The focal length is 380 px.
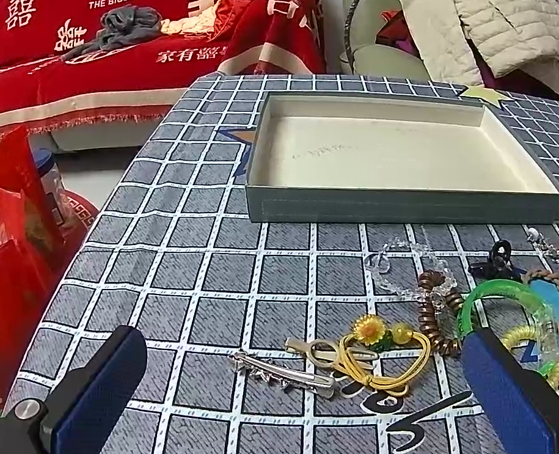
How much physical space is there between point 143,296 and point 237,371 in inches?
3.63

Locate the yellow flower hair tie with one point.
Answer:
[381, 353]

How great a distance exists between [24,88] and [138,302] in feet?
4.592

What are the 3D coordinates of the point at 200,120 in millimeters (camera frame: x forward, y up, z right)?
(472, 139, -104)

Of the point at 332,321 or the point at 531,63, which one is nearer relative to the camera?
the point at 332,321

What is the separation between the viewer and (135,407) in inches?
7.56

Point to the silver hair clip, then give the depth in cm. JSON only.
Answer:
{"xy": [283, 369], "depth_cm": 20.7}

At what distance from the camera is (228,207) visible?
332 mm

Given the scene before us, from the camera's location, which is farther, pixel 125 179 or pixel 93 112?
pixel 93 112

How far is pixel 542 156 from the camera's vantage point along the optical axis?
0.398m

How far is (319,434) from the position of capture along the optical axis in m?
0.180

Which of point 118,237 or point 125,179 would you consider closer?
point 118,237

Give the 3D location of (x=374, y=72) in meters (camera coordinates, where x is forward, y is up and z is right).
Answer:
(0.840, 0.375, 0.226)

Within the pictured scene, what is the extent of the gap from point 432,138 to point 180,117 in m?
0.323

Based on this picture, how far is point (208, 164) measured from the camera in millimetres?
390

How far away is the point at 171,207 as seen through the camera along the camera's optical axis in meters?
0.335

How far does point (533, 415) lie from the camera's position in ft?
0.196

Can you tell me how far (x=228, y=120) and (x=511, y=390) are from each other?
1.482 ft

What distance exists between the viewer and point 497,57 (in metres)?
0.682
